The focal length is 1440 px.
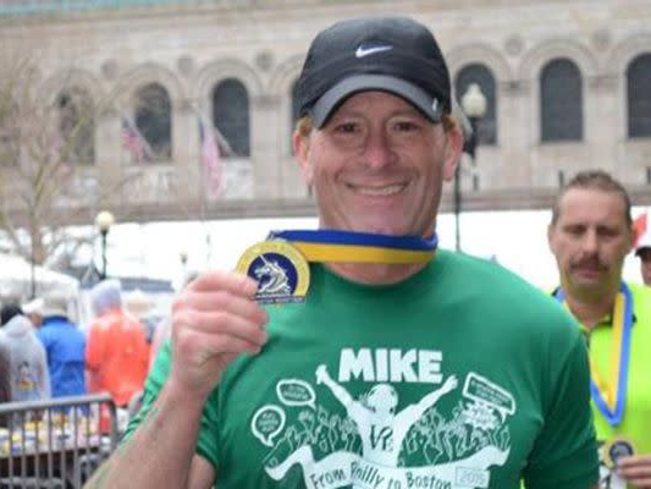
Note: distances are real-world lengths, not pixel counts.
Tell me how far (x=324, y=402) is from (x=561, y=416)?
0.46m

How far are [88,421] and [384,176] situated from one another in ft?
18.8

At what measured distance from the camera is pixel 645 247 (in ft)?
25.8

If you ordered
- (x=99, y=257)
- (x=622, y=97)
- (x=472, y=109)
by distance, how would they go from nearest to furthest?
(x=472, y=109) → (x=99, y=257) → (x=622, y=97)

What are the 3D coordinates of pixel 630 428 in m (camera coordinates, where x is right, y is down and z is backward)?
(0.89, 0.54, -4.20)

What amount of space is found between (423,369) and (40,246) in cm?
3162

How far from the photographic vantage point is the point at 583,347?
8.13 feet

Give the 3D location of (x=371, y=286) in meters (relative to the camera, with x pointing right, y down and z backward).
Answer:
(0.07, 0.07, -2.31)

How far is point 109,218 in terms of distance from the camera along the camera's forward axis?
2948cm

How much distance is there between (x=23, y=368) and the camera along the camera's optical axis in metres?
11.6

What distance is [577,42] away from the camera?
40.2 meters

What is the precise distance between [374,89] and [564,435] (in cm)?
69

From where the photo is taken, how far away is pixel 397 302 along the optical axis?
2.31 m

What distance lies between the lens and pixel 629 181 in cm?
4039

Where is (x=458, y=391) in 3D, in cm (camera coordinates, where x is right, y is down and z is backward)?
(21, 23, -225)

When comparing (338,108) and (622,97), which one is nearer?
(338,108)

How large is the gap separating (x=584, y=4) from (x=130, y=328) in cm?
2963

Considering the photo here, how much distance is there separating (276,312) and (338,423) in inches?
8.0

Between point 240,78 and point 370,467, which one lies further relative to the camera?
point 240,78

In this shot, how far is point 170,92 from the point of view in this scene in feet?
143

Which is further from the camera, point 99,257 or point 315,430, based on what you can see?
point 99,257

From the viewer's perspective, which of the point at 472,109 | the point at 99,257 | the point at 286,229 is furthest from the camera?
the point at 99,257

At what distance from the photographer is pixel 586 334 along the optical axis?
4458 mm
